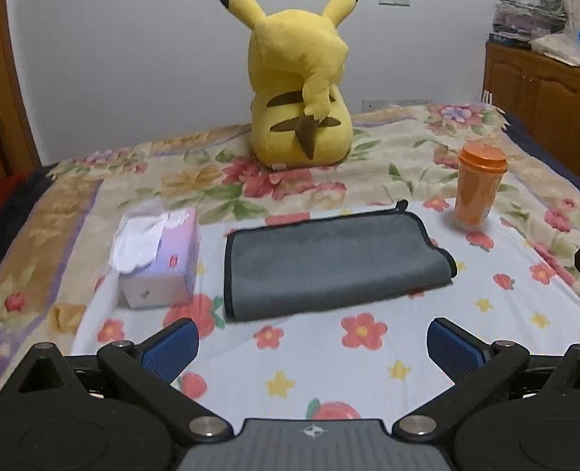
The tissue box at pixel x=159, y=262 is at a depth of 41.9 centimetres.
Between the bed at pixel x=527, y=319 and the spot at x=419, y=207, the nearer to the camera turns out to be the bed at pixel x=527, y=319.
Between the spot at x=363, y=141 and the spot at x=523, y=247, the one that lies farther from the camera is the spot at x=363, y=141.
From the lens, the spot at x=102, y=200 is about 70.9 centimetres away.
The spot at x=534, y=195 lies at roughly 65.0 centimetres from the camera.
The bed at pixel x=527, y=319 lies at a distance from the tissue box at pixel x=159, y=262 of about 46.6 centimetres.
